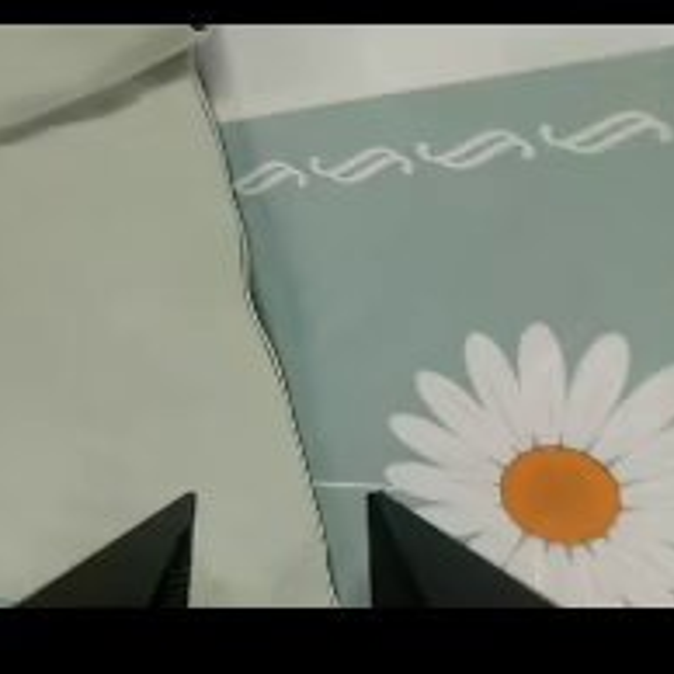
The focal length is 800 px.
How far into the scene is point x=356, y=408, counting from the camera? Looks like 29.7cm.
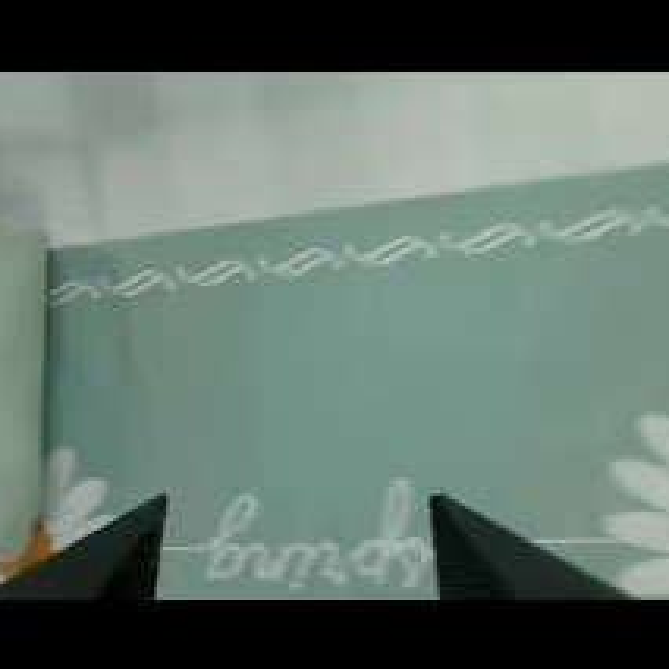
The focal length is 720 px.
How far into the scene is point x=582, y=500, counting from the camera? Looks like 27.7cm.
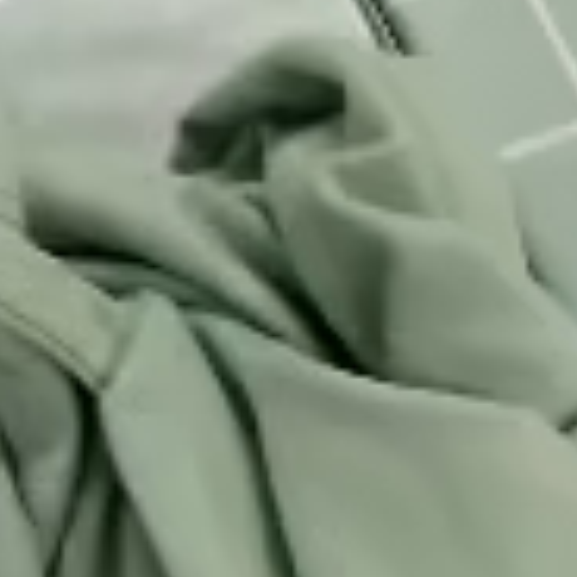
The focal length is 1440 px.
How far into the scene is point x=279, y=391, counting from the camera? Looks like 31.9cm.
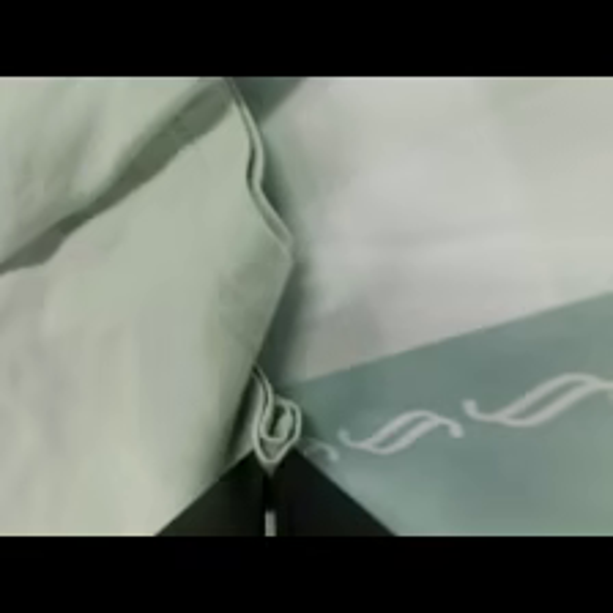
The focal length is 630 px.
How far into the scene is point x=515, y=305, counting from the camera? Looks like 13.5cm.
